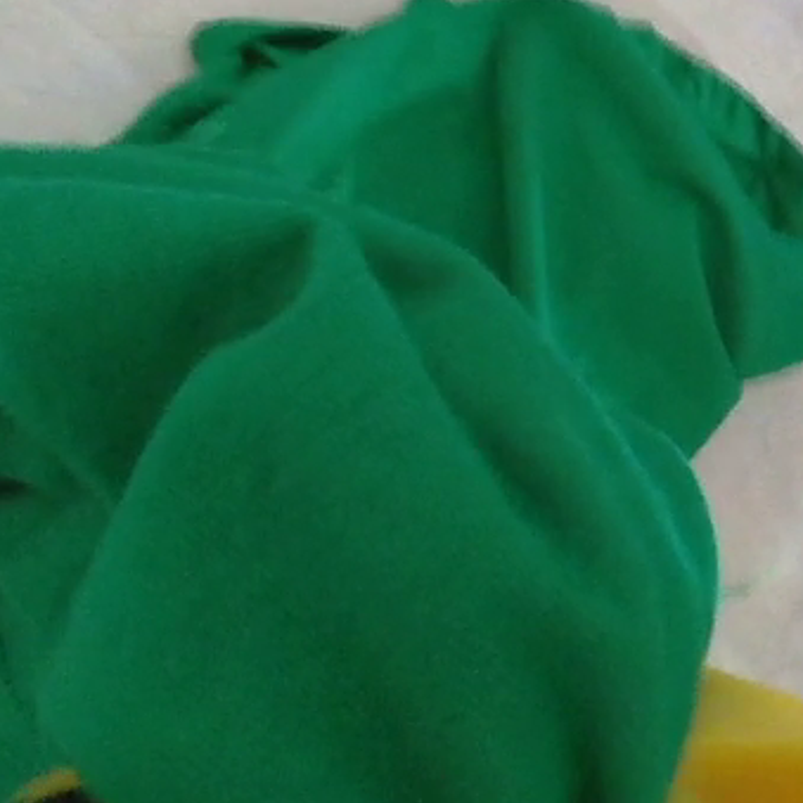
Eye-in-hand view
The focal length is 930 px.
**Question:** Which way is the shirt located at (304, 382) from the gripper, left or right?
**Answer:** left

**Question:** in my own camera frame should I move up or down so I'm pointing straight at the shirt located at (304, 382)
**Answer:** up

